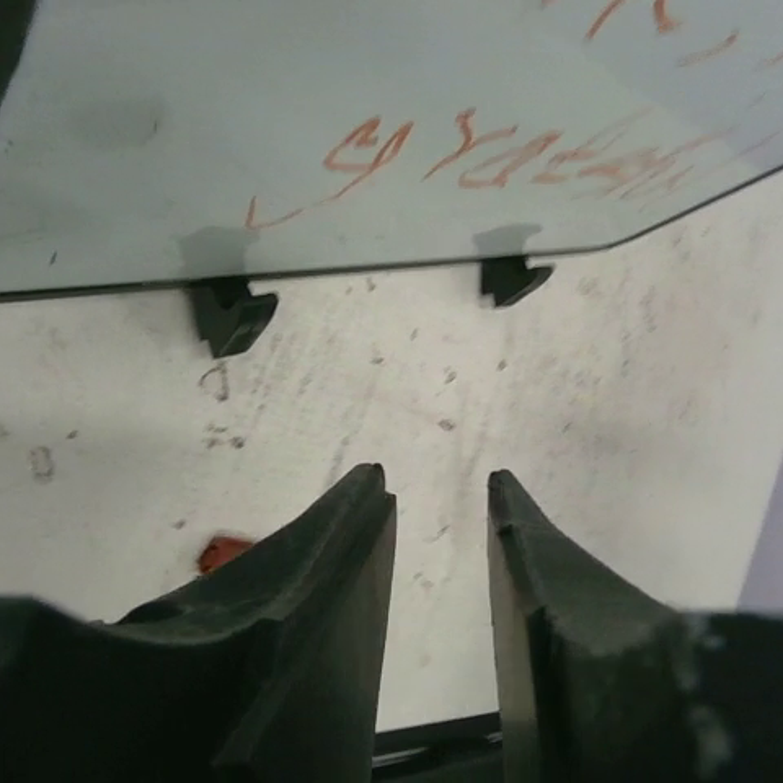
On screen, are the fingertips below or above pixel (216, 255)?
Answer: Below.
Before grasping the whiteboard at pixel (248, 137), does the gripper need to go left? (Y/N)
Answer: Y.
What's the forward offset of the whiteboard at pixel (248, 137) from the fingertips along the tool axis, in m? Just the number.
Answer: 0.044
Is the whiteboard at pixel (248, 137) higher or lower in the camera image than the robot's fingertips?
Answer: Higher.
